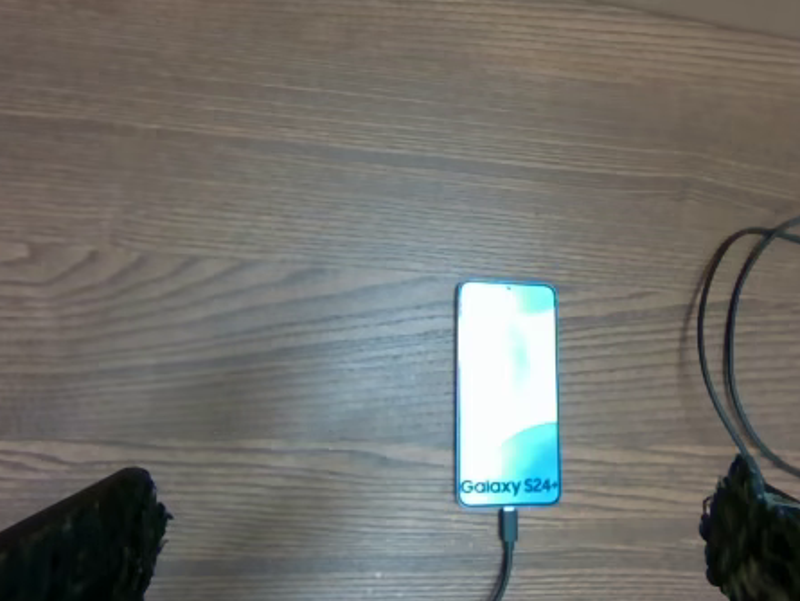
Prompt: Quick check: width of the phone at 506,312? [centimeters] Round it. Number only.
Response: 7

